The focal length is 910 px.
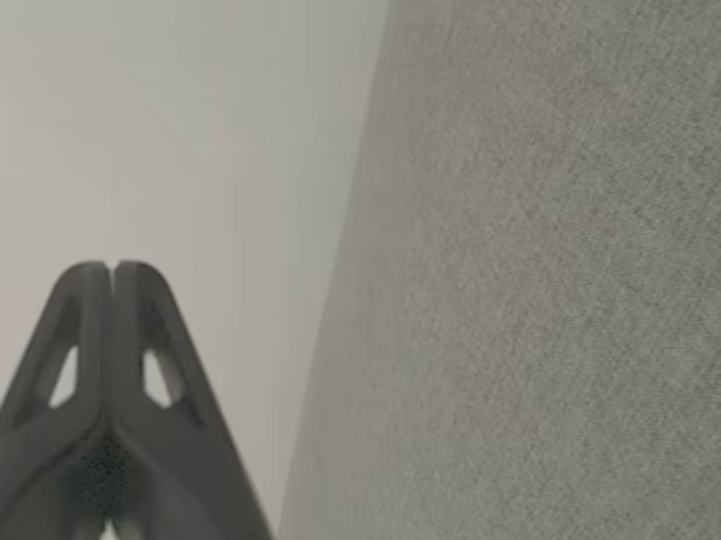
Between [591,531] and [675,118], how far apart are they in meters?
0.10

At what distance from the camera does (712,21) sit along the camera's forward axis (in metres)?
0.20

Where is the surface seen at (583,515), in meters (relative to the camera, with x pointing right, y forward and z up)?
(0.051, 0.254, -0.058)

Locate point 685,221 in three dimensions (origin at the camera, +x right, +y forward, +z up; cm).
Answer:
(6.4, 21.1, 1.1)

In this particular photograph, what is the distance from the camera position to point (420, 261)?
354mm

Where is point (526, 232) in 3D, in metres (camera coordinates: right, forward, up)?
(0.044, 0.273, 0.011)

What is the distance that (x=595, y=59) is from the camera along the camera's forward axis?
23.6 cm

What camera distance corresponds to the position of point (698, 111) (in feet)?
0.67

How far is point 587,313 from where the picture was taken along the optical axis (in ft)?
0.81

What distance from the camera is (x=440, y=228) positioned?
1.087 ft

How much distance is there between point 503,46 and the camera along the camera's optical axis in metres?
0.28

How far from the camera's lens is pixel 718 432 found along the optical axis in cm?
20.8

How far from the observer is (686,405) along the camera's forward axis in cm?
21.6
